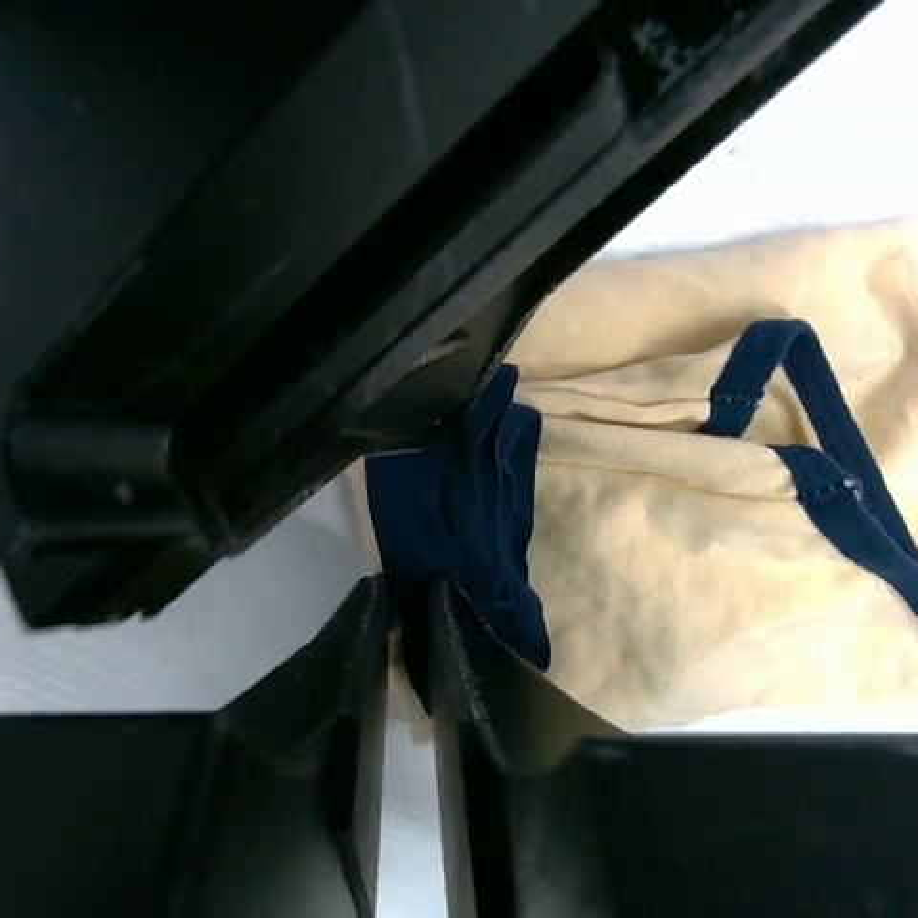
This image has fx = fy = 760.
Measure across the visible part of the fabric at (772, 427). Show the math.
Physical size ≈ 9.9 cm
Edge pixels: (753, 244), (801, 704)
Size in pixels = √((801 − 753)² + (704 − 244)²) = 462 px
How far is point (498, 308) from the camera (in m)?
0.096
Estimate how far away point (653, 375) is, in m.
0.141
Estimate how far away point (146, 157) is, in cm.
3.3
